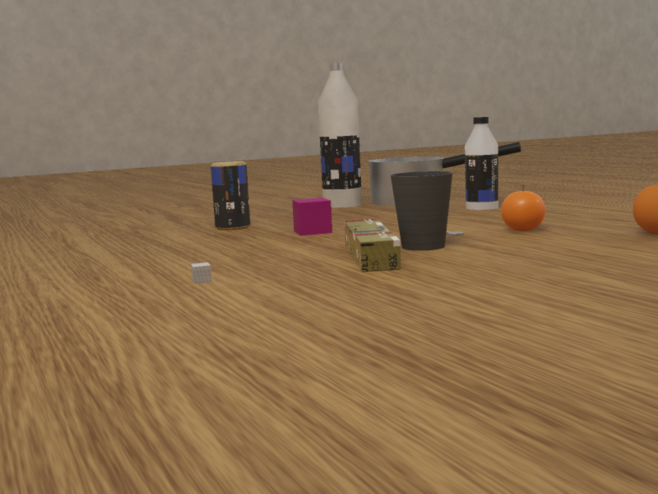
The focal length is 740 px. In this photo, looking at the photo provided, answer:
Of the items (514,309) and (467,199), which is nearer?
(514,309)

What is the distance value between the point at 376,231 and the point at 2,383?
542 mm

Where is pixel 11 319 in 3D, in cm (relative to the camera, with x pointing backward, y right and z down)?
(-77.6, -33.4, 7.6)

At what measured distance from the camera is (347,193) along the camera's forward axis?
1.618 meters

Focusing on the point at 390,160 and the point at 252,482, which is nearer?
the point at 252,482

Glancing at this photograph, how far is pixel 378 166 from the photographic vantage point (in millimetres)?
1612

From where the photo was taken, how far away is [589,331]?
2.095 ft

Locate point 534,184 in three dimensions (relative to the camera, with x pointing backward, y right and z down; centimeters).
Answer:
(-193.3, 53.8, -16.5)

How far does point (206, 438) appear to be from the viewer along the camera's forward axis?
45.8 centimetres

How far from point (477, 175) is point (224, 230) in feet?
1.673

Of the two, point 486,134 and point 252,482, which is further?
point 486,134

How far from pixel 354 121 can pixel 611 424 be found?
122.3 centimetres

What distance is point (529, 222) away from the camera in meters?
1.157

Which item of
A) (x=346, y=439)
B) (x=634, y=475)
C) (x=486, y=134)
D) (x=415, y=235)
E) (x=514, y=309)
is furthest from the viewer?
(x=486, y=134)

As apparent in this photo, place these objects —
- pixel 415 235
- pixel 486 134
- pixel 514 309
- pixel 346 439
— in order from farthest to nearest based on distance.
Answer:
pixel 486 134 → pixel 415 235 → pixel 514 309 → pixel 346 439

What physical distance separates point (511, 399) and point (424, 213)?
56.5 centimetres

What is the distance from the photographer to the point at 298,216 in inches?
49.15

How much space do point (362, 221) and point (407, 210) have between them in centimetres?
8.1

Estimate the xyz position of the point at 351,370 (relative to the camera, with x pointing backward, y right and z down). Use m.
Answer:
(-0.569, 0.017, 0.095)

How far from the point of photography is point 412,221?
1049 mm

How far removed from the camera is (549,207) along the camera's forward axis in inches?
57.10

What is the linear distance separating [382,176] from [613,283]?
847 mm

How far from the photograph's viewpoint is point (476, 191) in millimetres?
1468
